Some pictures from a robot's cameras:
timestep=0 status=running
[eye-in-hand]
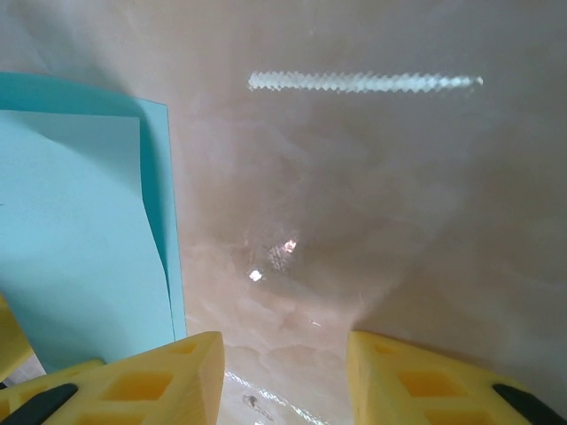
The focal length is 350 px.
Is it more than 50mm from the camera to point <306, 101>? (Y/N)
Y
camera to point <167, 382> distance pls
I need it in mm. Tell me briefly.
About 70mm.
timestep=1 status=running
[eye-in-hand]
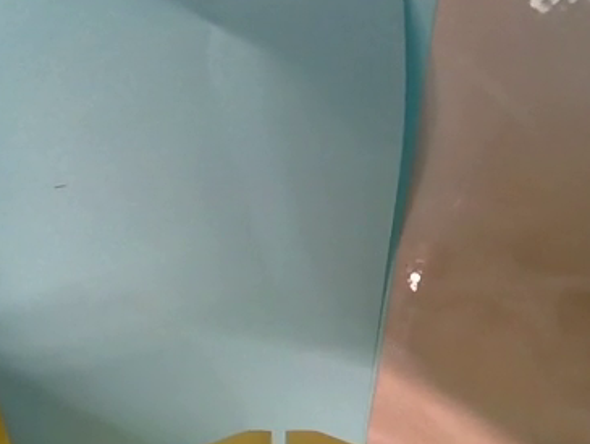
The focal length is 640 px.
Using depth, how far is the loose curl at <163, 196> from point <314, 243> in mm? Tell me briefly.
Looks like 24mm.
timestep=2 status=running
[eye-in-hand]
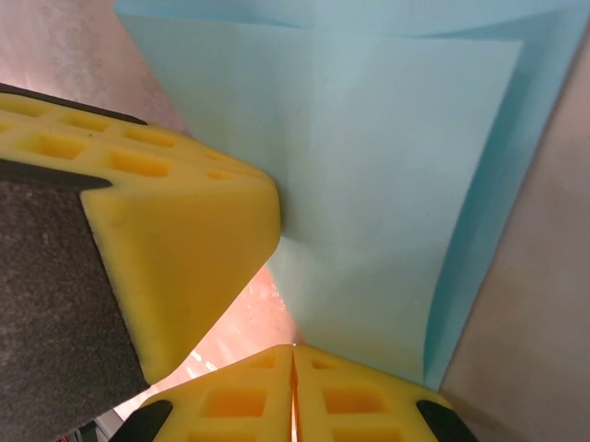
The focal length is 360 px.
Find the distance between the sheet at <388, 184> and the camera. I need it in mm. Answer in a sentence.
Its depth is about 61mm.
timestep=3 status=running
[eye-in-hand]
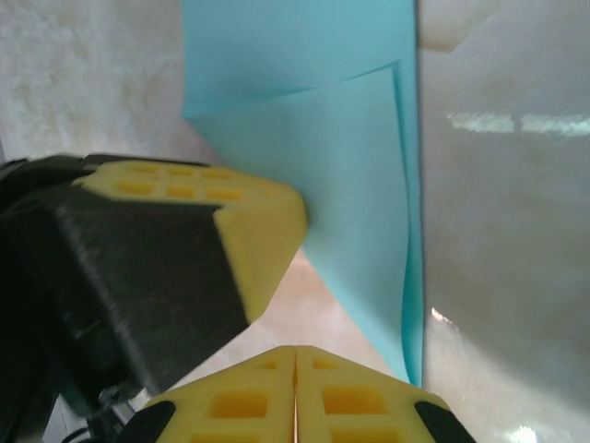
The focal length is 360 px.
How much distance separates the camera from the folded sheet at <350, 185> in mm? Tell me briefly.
Looks like 110mm.
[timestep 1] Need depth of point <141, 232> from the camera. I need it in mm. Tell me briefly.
Maybe 99mm.
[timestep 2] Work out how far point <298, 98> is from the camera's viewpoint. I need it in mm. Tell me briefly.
Looks like 65mm.
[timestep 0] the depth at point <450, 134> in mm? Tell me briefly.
61mm from the camera.
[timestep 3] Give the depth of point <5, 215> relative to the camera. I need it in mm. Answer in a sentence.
Point <5, 215> sits about 75mm away.
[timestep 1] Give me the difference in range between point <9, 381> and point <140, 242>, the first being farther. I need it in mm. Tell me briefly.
Looks like 20mm.
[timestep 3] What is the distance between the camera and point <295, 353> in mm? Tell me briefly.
84mm from the camera.
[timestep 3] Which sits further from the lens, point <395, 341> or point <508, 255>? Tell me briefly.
Point <395, 341>, I'd say.
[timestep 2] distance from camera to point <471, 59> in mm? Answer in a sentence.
It's about 49mm away.
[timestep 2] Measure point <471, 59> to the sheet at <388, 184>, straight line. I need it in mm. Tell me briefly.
Looks like 22mm.
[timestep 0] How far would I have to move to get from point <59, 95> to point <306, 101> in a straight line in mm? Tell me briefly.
Roughly 96mm.
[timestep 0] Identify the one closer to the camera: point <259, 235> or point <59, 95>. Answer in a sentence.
The closer one is point <259, 235>.
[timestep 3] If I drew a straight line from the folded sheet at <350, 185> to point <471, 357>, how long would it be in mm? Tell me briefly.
Best guess: 58mm.
